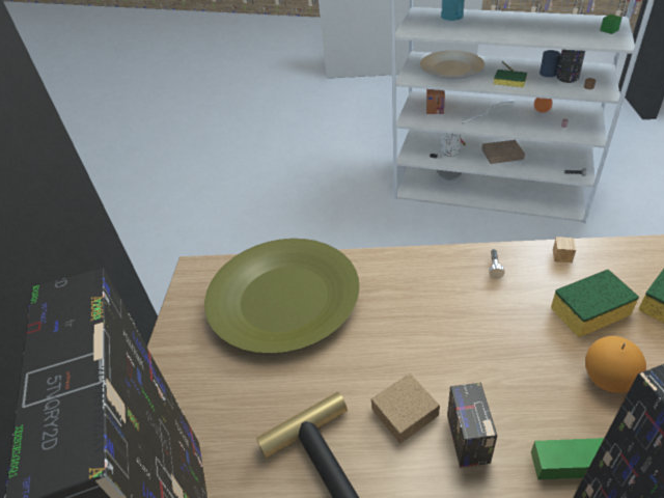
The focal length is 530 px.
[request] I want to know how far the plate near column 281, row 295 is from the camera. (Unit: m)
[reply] 0.813m
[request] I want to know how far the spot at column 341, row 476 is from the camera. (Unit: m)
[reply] 0.577m
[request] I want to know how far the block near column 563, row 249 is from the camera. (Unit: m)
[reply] 0.794m
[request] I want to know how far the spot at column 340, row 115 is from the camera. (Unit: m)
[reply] 2.710m
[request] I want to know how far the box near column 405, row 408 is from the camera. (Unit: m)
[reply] 0.627m
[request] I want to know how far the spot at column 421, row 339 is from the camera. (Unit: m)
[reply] 0.729m
